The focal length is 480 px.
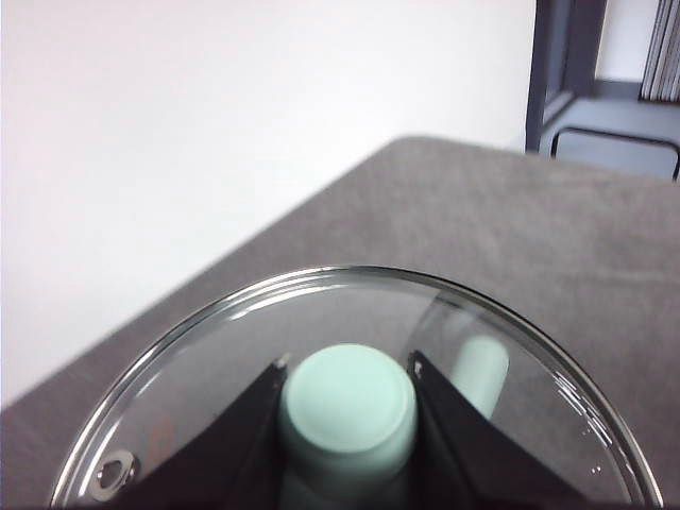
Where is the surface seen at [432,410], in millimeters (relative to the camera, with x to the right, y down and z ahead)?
(16, 29, 92)

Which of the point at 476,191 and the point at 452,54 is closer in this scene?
the point at 476,191

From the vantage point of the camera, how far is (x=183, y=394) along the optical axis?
0.164 meters

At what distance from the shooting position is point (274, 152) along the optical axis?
62.9 centimetres

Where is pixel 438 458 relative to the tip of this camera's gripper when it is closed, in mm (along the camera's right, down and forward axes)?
(16, 8, -34)

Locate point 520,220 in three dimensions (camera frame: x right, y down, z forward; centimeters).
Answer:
(21.6, -4.4, 60.7)

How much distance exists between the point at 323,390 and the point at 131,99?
450 millimetres

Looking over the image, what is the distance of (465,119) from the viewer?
1033 millimetres

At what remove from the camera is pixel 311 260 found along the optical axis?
58.3 cm

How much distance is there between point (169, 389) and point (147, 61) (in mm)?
402

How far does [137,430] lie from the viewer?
0.155 metres

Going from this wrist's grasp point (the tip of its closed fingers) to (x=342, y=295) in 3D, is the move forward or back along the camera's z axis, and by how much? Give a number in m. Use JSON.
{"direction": "forward", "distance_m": 0.069}

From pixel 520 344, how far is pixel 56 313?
0.453m

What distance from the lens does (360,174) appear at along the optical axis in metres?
0.748

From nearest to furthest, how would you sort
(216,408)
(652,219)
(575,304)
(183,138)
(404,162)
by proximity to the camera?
(216,408), (575,304), (183,138), (652,219), (404,162)

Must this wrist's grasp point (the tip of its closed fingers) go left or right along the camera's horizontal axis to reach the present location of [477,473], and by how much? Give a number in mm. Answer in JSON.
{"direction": "right", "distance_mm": 18}

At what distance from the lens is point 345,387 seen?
10.5 centimetres

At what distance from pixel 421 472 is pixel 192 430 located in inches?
3.46

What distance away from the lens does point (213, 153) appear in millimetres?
556

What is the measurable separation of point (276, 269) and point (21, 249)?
252mm

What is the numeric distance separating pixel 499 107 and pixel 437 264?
753mm

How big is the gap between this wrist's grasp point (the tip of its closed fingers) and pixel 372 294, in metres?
0.070

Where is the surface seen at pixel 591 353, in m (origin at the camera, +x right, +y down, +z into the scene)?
(0.216, 0.087, 0.431)

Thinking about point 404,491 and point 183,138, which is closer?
point 404,491

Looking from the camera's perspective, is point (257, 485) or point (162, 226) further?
point (162, 226)

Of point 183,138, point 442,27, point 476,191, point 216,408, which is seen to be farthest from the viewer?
point 442,27

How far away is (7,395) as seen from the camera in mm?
455
